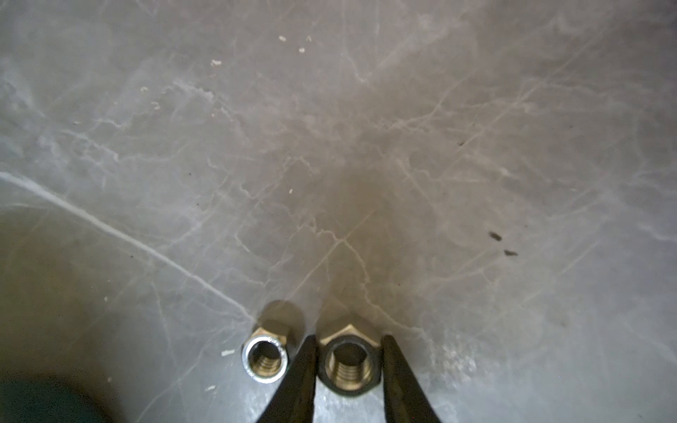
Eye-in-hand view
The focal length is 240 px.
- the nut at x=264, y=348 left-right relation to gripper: left
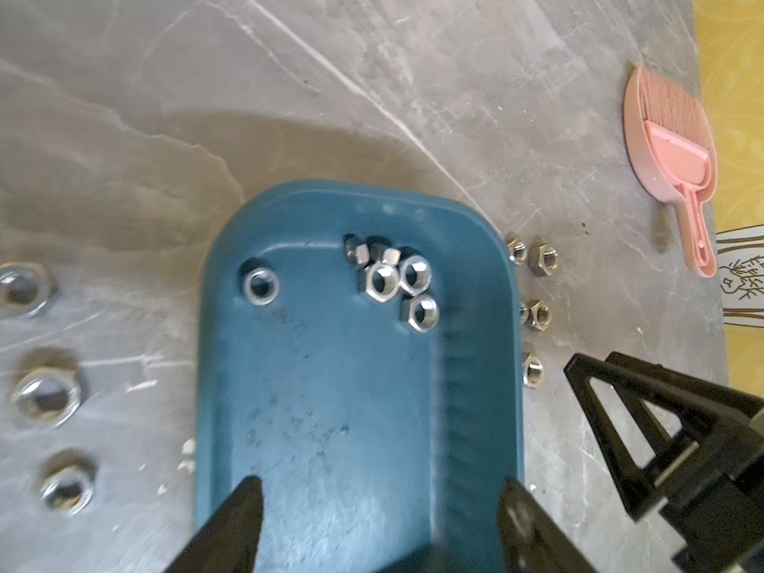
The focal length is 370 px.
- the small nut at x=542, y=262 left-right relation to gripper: right
